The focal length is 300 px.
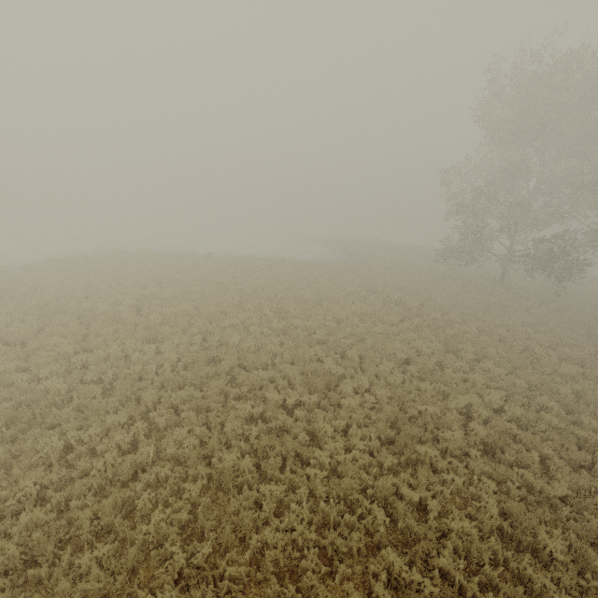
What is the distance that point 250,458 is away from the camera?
7.62m

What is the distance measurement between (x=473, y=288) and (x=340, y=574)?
2492cm

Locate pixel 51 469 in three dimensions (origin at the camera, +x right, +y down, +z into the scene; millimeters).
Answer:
(-5699, 3932, 6895)

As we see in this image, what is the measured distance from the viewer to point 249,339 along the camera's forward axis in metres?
13.5

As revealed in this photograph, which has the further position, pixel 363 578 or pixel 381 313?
pixel 381 313

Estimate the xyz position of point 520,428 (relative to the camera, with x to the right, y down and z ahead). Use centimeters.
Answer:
(754, 440, 1016)

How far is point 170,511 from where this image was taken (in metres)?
6.11

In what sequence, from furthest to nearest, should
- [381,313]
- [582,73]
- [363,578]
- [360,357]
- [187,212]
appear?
[187,212] → [582,73] → [381,313] → [360,357] → [363,578]

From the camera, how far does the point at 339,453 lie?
813 centimetres

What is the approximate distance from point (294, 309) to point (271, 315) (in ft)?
5.10

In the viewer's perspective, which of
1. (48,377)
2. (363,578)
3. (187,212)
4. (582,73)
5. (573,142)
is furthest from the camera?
(187,212)

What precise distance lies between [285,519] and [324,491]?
4.04ft

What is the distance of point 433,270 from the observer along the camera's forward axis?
3009cm

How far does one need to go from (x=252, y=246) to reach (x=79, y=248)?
17044 millimetres

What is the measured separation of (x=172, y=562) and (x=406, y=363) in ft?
35.8

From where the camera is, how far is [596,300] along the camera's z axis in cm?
2630

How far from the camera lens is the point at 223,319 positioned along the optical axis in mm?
14969

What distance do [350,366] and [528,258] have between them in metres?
20.3

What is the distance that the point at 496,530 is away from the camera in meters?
6.83

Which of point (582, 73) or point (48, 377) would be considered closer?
point (48, 377)

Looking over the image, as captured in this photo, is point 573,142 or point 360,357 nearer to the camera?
point 360,357
